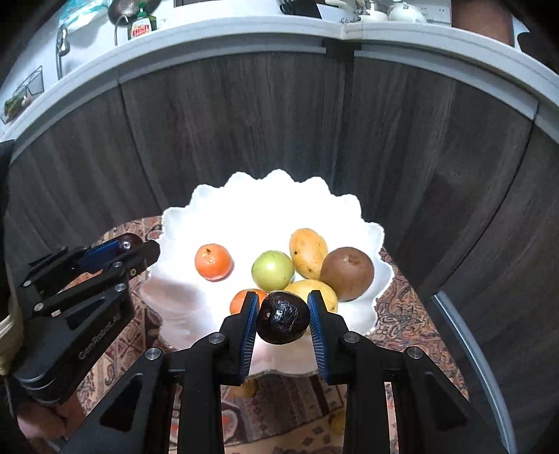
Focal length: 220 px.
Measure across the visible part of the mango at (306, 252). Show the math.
Physical size ~ 5.9 cm
Edges: (300, 274), (313, 230)
Apparent size = sqrt((313 - 300)**2 + (274 - 230)**2) = 46 px
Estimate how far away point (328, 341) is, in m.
0.08
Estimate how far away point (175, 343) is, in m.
0.15
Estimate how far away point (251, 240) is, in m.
0.31
